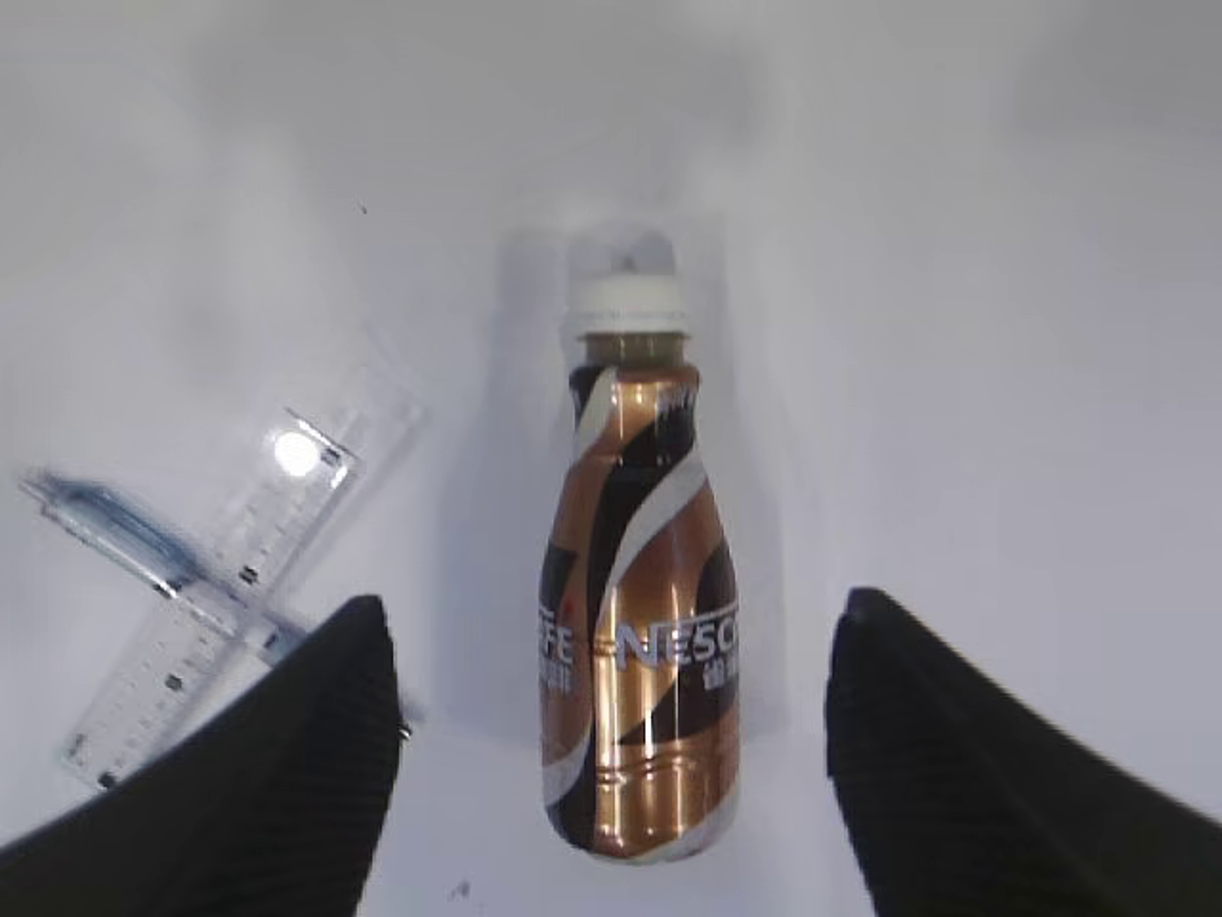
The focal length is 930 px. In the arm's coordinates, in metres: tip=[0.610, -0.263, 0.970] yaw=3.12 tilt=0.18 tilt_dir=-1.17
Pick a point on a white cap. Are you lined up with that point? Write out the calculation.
White cap: pixel (625, 291)
Going straight down, the gripper lands at: (633, 386)
Offset right in the image ≈ -0.003 m
Offset up in the image ≈ 0.024 m
Image right, in the arm's axes = (cos(yaw), sin(yaw)) = (cos(3.12), sin(3.12)) = (-1.000, 0.022)
Image up, in the arm's axes = (-sin(yaw), cos(yaw)) = (-0.022, -1.000)
Move = offset right * image right + offset up * image up = -0.003 * (-1.000, 0.022) + 0.024 * (-0.022, -1.000) = (0.002, -0.024) m
Target = tip + move = (0.610, -0.263) + (0.002, -0.024) = (0.612, -0.287) m
Distance to move = sqrt(0.002^2 + (-0.024)^2) = 0.024 m
Lined up (within 0.02 m)? 0.024 >= 0.02, so no
